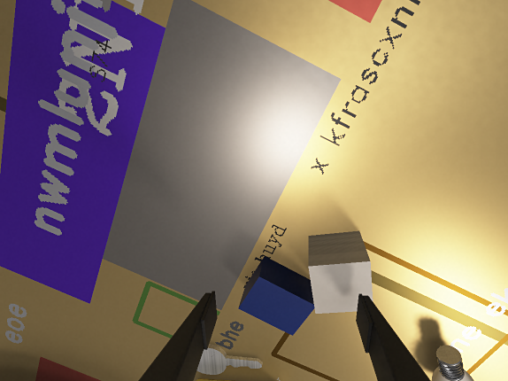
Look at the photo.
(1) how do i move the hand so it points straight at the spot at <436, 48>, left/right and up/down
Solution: I'd say 6.8 cm to the right and 11.7 cm up.
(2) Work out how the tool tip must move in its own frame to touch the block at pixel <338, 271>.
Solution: Move the gripper 2.6 cm to the right, 1.4 cm up and 0.8 cm forward.
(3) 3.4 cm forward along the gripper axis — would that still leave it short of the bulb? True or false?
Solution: false
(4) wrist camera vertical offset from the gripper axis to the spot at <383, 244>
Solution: Around 1.3 cm up, I think.
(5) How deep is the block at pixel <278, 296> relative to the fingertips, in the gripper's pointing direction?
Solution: Close to 2.1 cm.
